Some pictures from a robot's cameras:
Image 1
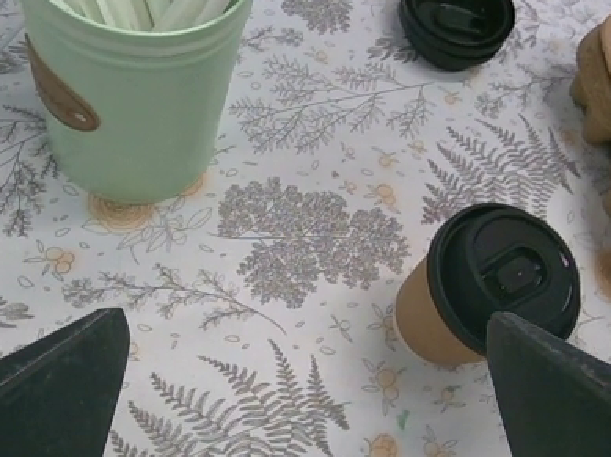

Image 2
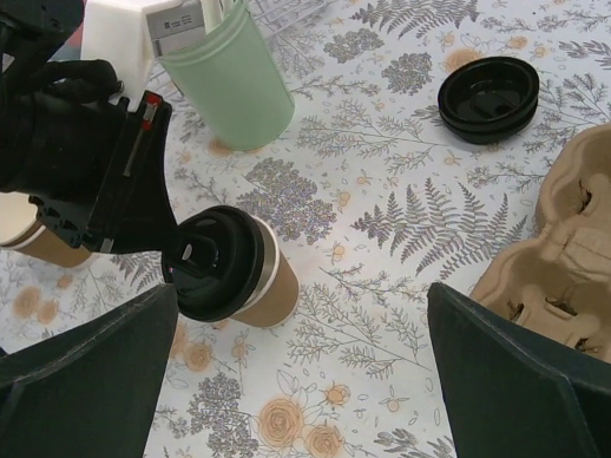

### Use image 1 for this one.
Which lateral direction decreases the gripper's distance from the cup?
left

